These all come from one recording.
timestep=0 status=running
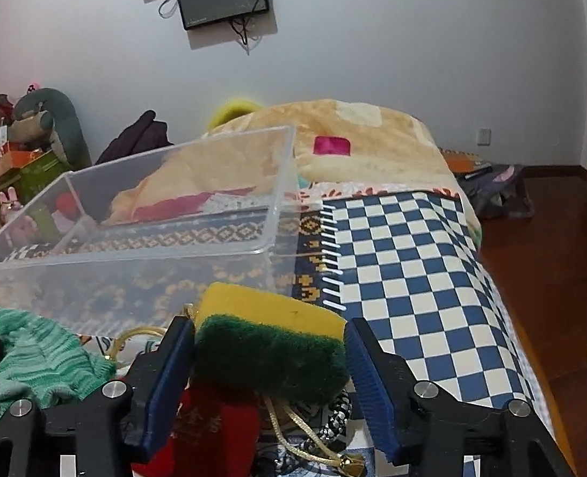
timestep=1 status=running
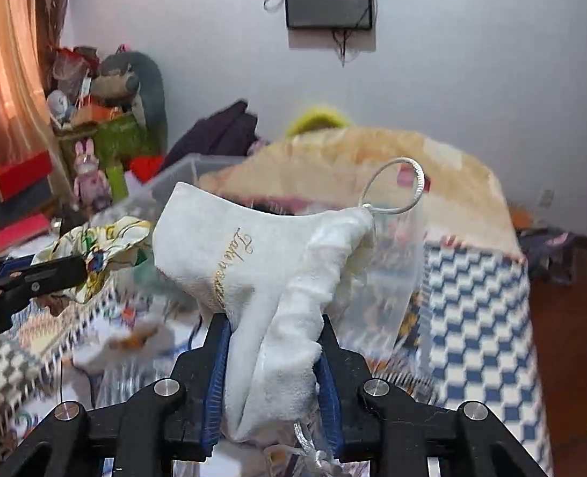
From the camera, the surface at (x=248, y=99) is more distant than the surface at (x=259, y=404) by 1.544 metres.
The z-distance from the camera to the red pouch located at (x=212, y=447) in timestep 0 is 0.100 metres.
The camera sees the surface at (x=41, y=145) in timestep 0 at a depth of 1.391 metres.
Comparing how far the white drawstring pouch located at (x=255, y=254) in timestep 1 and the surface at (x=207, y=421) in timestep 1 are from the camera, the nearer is the surface at (x=207, y=421) in timestep 1.
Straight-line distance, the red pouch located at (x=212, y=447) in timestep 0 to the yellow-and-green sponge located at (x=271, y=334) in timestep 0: 0.048 metres.
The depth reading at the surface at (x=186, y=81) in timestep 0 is 1.442 metres.
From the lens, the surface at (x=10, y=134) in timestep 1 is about 1.261 metres away.
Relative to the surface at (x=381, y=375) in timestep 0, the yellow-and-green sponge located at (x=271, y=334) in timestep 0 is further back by 0.028 metres.
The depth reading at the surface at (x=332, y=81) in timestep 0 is 1.441 metres.
